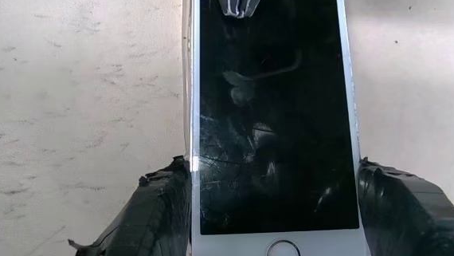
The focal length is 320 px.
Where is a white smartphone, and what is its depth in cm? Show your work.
Location: (272, 139)
Opposite edges: (187, 123), (354, 117)
Size in pixels = sqrt((354 - 187)^2 + (123 - 117)^2) = 167 px
Physical size ≈ 5.5 cm
Distance = focal length * physical size / size in pixels = 320 * 5.5 / 167 = 10.5 cm
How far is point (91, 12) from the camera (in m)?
0.112
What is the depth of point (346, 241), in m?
0.095
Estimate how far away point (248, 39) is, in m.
0.105
